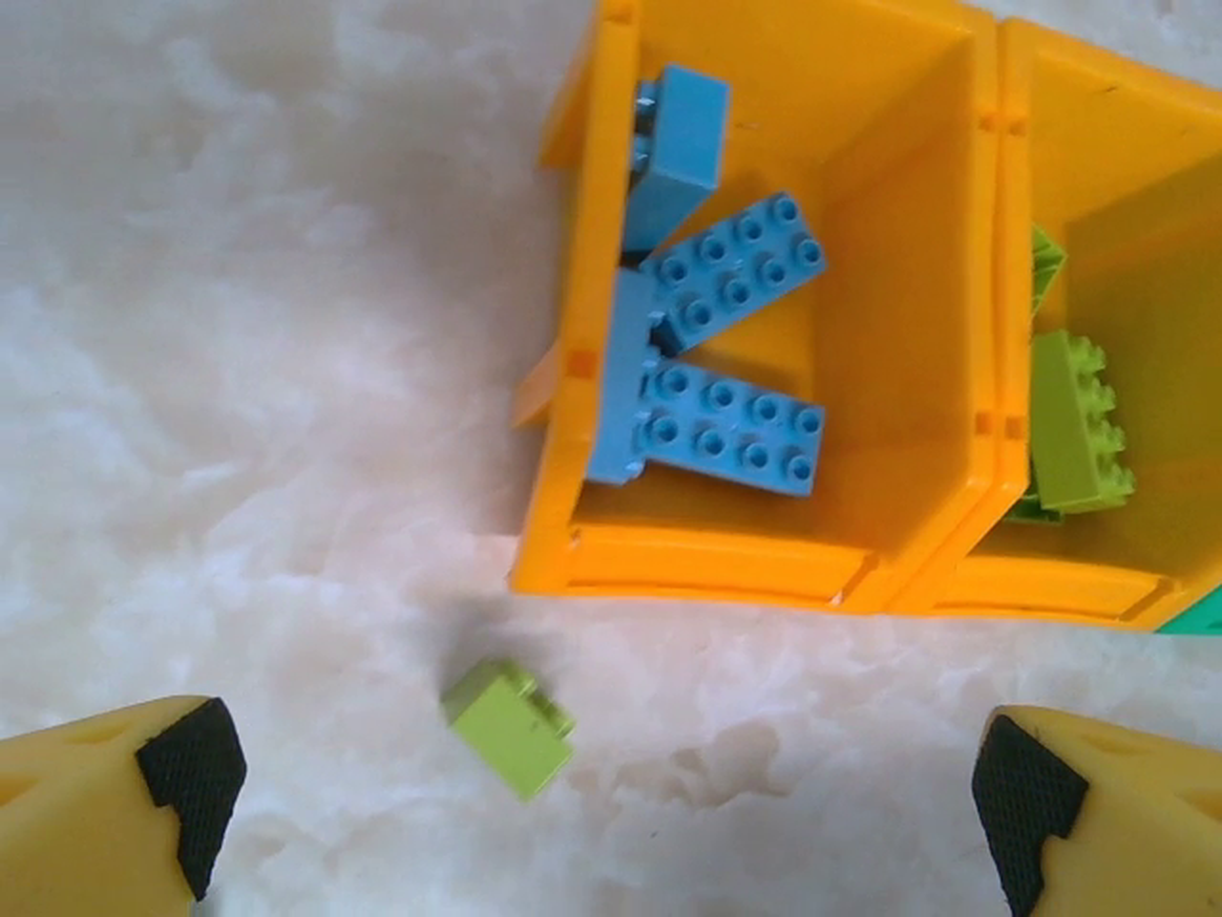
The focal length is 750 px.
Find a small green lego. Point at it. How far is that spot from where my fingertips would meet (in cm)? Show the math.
Where the fingertips would meet: at (604, 739), depth ≈ 9.4 cm
Small green lego: at (508, 725), depth ≈ 20.5 cm
Forward = object depth - fingertip depth = 20.5 - 9.4 = 11.1 cm
Right of the fingertips ≈ -2.5 cm
Down from the fingertips ≈ 3.7 cm
Distance = sqrt(forward^2 + right^2 + down^2) = sqrt(11.1^2 + (-2.5)^2 + 3.7^2) = 12.0 cm
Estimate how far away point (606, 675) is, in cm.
24.7
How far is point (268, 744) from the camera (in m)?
0.22
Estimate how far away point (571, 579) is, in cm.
21.3
